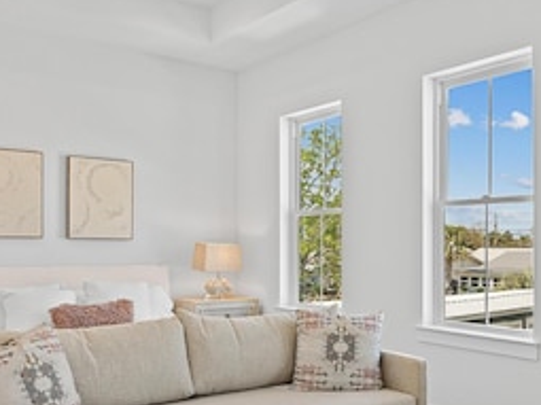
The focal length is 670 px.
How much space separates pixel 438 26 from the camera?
13.7 feet

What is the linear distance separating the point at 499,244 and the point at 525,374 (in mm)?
784

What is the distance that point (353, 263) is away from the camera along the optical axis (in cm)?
484

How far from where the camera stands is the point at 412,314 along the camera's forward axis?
4.32m

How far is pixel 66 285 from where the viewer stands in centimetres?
519

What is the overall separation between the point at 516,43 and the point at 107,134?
130 inches

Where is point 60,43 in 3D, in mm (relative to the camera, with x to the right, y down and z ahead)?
(-1590, -1204, 5454)

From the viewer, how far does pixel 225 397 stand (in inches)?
123

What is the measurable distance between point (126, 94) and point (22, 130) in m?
0.89

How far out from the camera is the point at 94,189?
216 inches

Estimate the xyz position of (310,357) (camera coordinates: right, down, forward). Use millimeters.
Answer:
(209, 786, 3341)

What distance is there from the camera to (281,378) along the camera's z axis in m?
3.40

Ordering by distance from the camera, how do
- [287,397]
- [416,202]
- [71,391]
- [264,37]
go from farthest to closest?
[264,37] > [416,202] > [287,397] > [71,391]

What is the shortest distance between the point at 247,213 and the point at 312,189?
2.70 ft

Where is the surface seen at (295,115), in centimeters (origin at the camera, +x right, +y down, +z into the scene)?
(23, -70, 560)

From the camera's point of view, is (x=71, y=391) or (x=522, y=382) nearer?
(x=71, y=391)

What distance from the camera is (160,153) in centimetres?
587

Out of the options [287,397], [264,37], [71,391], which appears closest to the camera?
[71,391]

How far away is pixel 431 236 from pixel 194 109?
2666mm

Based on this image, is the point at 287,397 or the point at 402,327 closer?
the point at 287,397

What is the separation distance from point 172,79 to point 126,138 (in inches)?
27.0

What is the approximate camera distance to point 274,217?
19.0 ft
